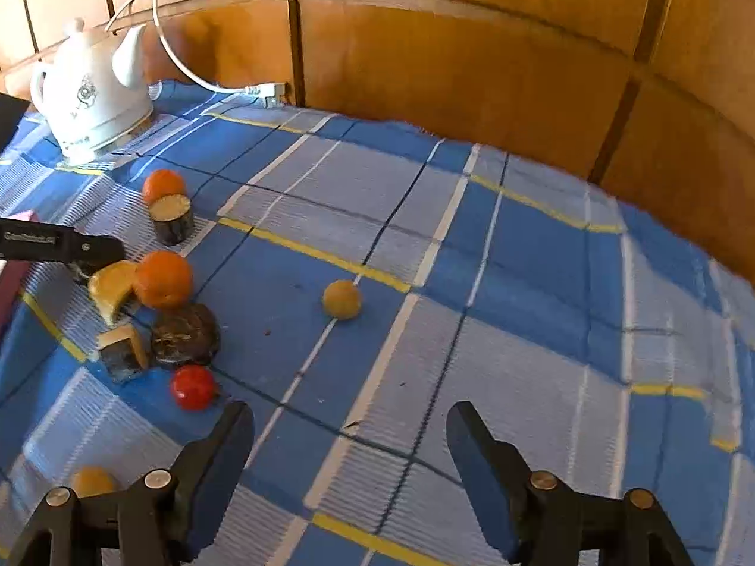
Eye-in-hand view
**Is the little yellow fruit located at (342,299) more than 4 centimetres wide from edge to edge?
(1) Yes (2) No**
2

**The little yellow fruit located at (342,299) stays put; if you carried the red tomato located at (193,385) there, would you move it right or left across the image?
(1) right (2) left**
1

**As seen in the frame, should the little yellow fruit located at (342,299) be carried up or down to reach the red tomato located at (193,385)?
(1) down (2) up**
1

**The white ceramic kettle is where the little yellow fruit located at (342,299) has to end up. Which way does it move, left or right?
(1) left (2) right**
1

